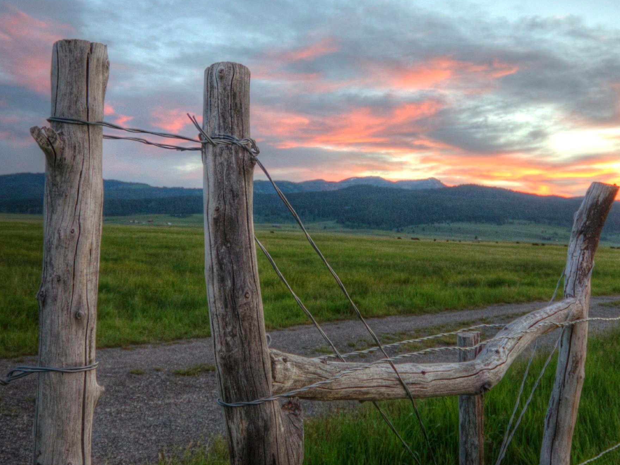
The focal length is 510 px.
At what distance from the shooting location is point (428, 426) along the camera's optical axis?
548 cm

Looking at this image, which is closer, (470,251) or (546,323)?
(546,323)

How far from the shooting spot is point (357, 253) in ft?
124

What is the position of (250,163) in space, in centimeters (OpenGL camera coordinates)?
(-31, 33, -244)

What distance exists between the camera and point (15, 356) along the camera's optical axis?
26.4 ft

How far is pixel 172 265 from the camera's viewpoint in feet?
68.4

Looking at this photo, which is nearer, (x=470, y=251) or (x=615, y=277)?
(x=615, y=277)

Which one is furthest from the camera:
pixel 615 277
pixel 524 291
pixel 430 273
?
pixel 615 277

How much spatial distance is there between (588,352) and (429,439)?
5.63 m

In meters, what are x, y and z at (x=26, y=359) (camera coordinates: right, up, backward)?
(-4.77, -2.11, -8.05)

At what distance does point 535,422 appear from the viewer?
5651 mm

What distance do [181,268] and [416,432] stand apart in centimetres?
1608

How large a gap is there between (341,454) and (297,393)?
2514 millimetres

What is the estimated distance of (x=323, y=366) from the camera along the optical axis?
272 centimetres

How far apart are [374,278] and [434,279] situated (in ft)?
9.19

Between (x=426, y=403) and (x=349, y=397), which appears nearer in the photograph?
(x=349, y=397)

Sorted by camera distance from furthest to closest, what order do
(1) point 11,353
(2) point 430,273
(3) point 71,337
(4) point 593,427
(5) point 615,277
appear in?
(5) point 615,277 > (2) point 430,273 > (1) point 11,353 > (4) point 593,427 > (3) point 71,337

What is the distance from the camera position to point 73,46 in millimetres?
2330

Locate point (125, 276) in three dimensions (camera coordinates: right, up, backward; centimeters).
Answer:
(-602, -139, -1588)

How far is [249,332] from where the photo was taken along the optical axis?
2349 millimetres

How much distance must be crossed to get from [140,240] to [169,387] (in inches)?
1260

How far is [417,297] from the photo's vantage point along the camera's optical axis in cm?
1631

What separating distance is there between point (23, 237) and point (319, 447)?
39.8 metres
